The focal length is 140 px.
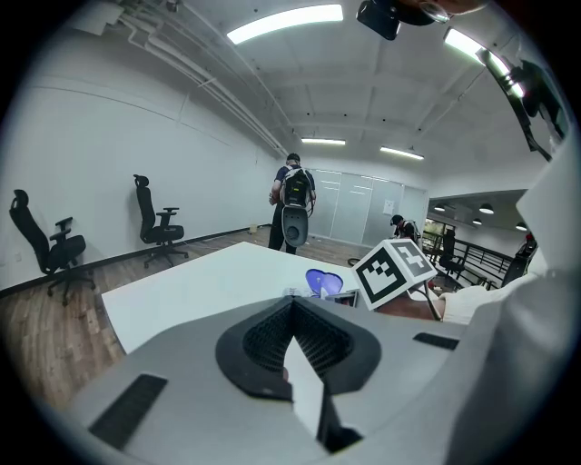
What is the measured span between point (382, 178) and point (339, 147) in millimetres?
1760

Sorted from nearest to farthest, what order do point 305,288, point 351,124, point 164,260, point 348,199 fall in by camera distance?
point 305,288
point 164,260
point 351,124
point 348,199

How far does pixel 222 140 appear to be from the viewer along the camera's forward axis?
2.41 m

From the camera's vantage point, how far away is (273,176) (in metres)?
4.67

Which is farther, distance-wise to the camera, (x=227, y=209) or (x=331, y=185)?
(x=331, y=185)

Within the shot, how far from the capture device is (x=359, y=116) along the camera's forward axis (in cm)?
274.2

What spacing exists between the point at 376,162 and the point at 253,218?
4.32m

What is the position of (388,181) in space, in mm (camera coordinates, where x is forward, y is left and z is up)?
(3692, -3129, 1633)

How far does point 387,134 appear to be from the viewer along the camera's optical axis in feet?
9.81

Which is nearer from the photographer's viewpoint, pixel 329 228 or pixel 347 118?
pixel 347 118

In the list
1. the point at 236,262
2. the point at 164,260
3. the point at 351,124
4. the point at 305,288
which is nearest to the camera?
the point at 305,288

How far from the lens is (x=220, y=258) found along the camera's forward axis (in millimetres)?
462

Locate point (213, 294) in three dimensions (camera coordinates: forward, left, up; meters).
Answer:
(0.279, 0.178, -0.146)

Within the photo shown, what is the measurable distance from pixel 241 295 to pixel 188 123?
287.2 centimetres

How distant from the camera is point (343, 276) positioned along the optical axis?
1.549 feet

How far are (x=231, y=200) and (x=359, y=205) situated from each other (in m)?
3.76

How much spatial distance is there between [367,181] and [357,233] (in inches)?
68.78

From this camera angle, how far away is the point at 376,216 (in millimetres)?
3969

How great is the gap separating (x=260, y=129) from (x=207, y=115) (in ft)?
4.22

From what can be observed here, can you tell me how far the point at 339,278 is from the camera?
1.201 feet

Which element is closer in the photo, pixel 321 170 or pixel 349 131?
pixel 349 131

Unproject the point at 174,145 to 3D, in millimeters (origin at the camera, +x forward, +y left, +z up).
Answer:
(1565, 1821, 1368)

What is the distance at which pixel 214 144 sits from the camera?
89.22 inches
